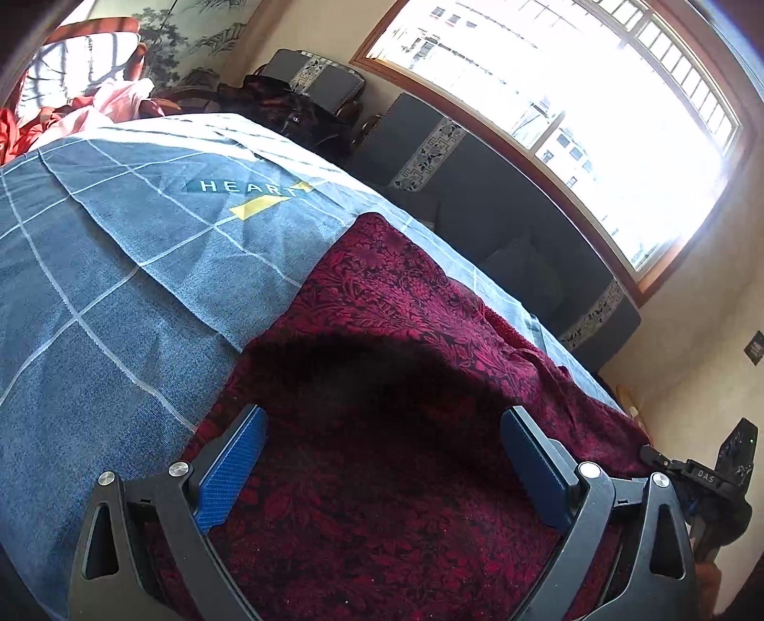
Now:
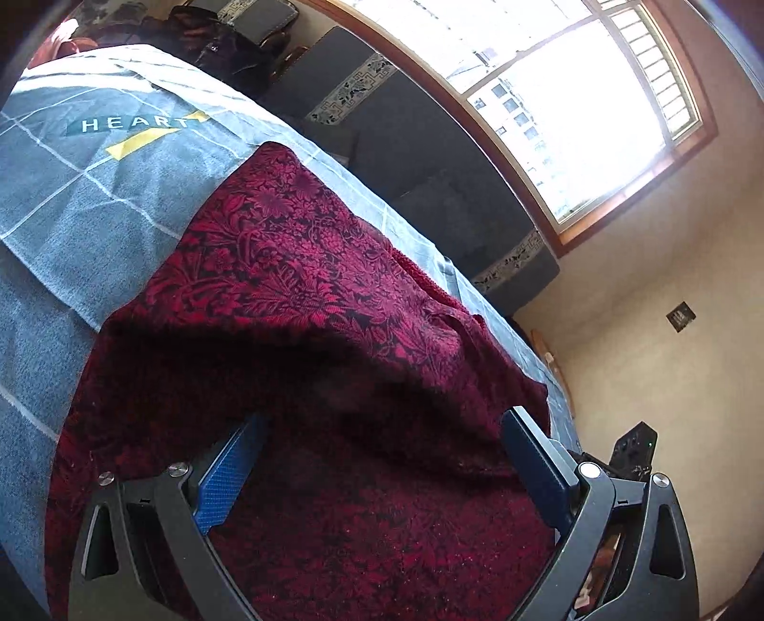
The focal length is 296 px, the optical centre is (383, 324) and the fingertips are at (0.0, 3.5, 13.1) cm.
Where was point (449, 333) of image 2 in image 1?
[526, 364]
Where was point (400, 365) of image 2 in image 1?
[481, 376]
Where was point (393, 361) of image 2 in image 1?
[474, 372]
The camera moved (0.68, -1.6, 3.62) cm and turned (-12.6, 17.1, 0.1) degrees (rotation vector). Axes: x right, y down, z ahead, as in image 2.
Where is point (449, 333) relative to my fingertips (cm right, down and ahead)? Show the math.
Same point in image 1: (526, 364)
Lens distortion: too large to triangulate
Estimated depth ≈ 22.0 cm
Right of the camera = (x - centre x) · depth / focal length = (449 - 383) · 22.0 / 296 = 4.9 cm
Down from the camera = (y - centre y) · depth / focal length = (333 - 324) · 22.0 / 296 = 0.7 cm
Offset = (right, down, depth) - fingertips = (4.9, 0.7, 22.0) - (0.0, 3.5, 13.1) = (4.9, -2.8, 8.9) cm
Between the fingers? no
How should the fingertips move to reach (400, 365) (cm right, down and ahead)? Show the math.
Same point in image 1: (481, 376)
Lens distortion: too large to triangulate
Estimated depth ≈ 13.6 cm
Right of the camera = (x - centre x) · depth / focal length = (400 - 383) · 13.6 / 296 = 0.8 cm
Down from the camera = (y - centre y) · depth / focal length = (365 - 324) · 13.6 / 296 = 1.9 cm
Offset = (right, down, depth) - fingertips = (0.8, 1.9, 13.6) - (0.0, 3.5, 13.1) = (0.8, -1.6, 0.5) cm
Between the fingers? maybe
